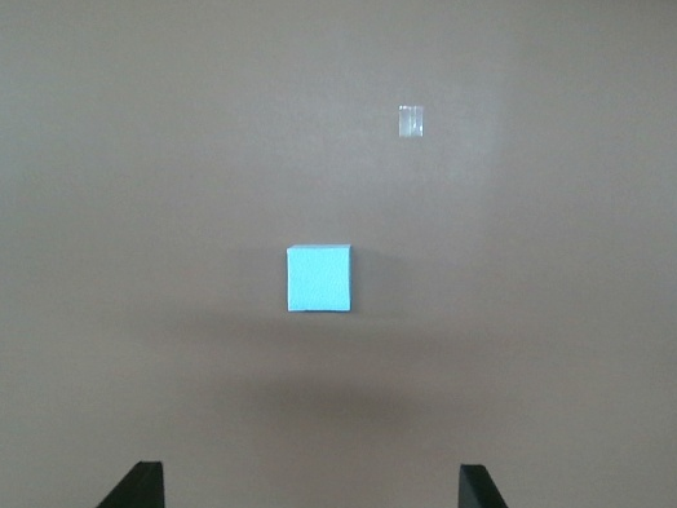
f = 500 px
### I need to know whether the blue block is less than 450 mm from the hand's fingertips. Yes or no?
Yes.

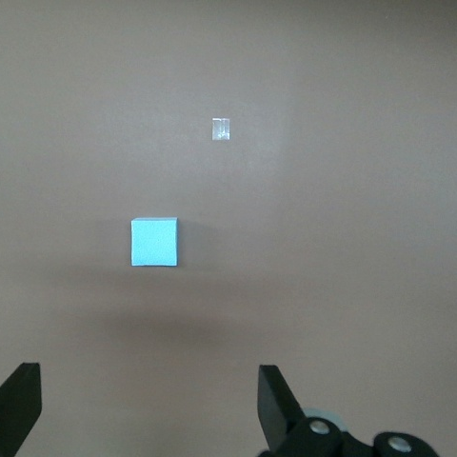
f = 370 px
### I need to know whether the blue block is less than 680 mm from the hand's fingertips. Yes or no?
Yes.

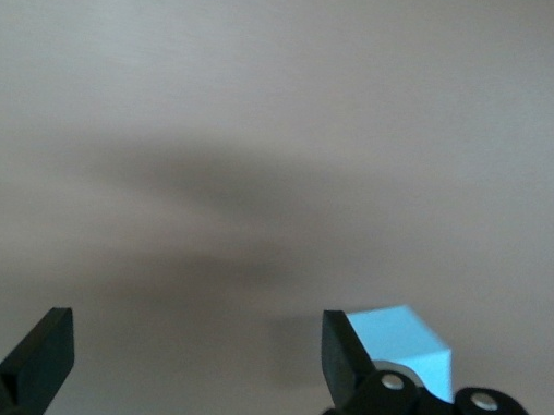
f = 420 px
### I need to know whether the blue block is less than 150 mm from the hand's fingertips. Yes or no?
No.

